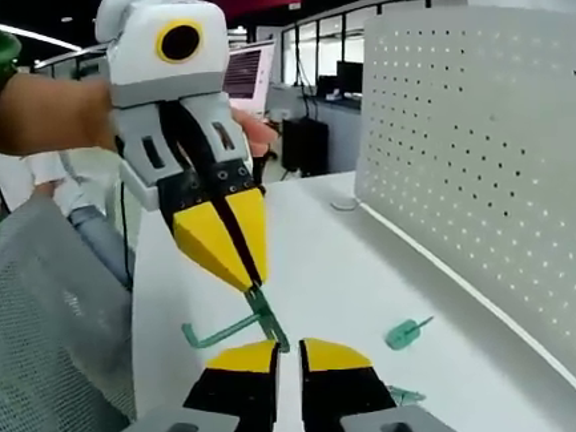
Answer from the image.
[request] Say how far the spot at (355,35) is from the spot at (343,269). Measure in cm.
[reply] ~525.2 centimeters
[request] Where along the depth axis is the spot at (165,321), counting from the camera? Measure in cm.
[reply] ~29.3 centimeters
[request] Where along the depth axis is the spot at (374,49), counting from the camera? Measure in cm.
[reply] ~40.9 centimeters
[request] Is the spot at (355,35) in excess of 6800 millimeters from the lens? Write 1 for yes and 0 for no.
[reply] 0
